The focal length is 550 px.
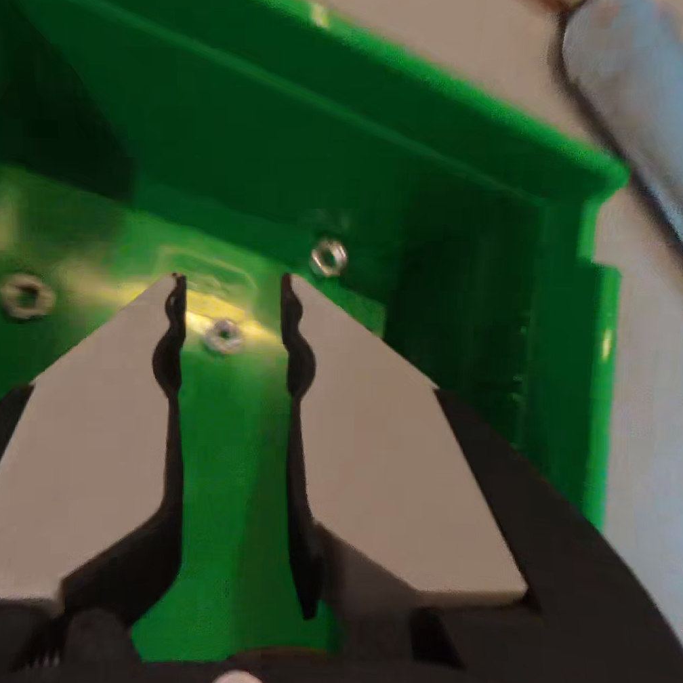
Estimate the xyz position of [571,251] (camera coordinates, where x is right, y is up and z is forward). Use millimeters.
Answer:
(72, 30, 200)

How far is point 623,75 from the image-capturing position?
1.184 ft

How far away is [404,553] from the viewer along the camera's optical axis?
7.1cm

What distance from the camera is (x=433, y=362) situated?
0.777 feet

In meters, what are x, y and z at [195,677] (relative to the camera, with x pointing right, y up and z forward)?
(-0.014, -0.032, 0.050)

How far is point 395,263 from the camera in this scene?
266 mm

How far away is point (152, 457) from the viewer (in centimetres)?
7.7

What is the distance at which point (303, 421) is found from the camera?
0.294 ft

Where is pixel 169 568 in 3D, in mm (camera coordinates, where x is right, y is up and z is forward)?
(-24, -31, 72)

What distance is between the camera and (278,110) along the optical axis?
0.179 m

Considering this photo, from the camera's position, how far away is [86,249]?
202 mm

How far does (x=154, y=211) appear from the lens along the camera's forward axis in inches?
8.58
